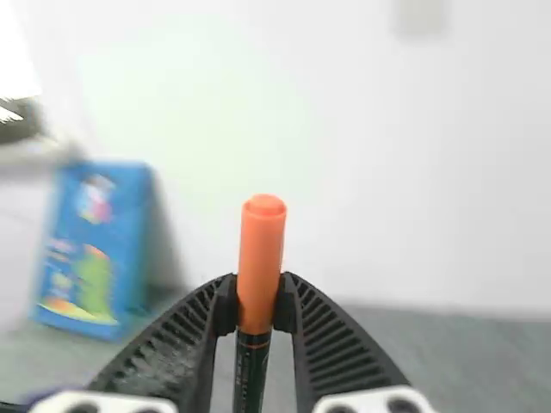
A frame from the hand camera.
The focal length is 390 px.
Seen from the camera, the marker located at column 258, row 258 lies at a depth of 114 mm.
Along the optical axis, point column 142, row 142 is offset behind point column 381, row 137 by 136 mm.
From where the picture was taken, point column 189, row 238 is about 648 mm away.
